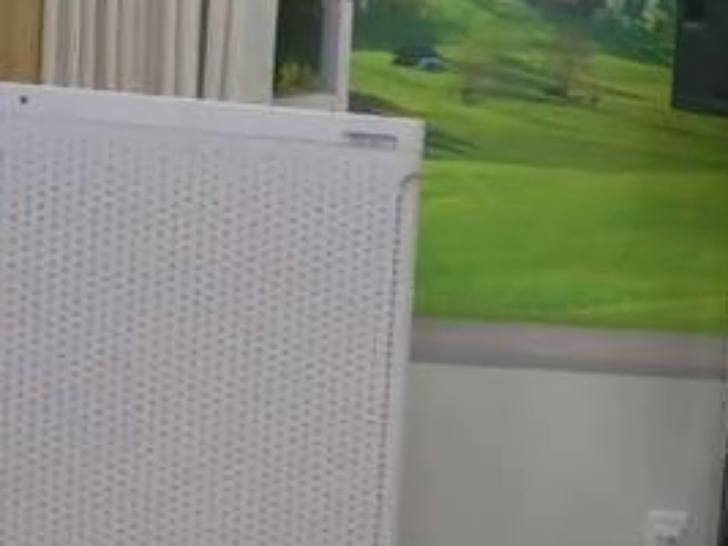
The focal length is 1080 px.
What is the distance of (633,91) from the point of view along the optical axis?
195.7cm

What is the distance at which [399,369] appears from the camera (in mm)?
1463

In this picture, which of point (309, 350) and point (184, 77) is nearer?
point (309, 350)

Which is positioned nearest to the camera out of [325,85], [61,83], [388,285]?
[388,285]

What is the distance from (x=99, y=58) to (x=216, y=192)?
507mm

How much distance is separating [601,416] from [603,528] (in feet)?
0.709

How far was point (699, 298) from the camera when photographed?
1954 mm

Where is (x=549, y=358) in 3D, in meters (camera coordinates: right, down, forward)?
(0.346, 0.161, 1.971)

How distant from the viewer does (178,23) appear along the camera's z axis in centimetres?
183.4

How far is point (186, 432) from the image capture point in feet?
4.830

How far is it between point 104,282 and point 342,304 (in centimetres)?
30.9

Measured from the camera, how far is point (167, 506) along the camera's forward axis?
1.474m

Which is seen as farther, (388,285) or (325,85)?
(325,85)

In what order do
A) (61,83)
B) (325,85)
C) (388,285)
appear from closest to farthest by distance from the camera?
(388,285) < (61,83) < (325,85)

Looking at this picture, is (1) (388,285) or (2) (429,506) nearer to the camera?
(1) (388,285)

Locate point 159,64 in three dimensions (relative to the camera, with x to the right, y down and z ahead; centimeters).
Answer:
(-32.3, -33.3, 184.3)

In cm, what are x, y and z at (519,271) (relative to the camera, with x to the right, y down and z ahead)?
(28.8, -0.1, 197.3)

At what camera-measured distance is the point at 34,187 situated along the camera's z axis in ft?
4.840

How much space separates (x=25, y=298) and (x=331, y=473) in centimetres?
45.7

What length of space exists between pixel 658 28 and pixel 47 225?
111.8 cm

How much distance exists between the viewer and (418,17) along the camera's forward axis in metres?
1.979

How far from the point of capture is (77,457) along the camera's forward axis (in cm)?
147.7

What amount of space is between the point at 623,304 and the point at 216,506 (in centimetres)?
87.7
